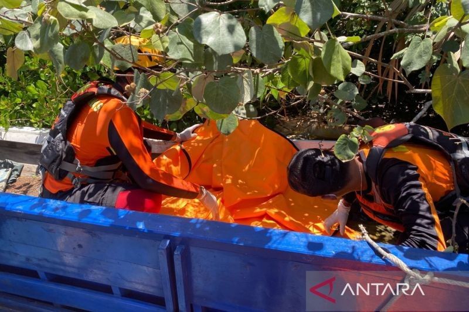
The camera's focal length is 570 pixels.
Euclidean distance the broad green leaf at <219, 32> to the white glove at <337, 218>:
119cm.
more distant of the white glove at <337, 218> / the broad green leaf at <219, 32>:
The white glove.
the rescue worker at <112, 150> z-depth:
228cm.
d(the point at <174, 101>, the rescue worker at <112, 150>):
74cm.
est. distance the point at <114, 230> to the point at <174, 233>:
20cm.
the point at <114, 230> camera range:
176cm.
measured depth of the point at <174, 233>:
172cm.
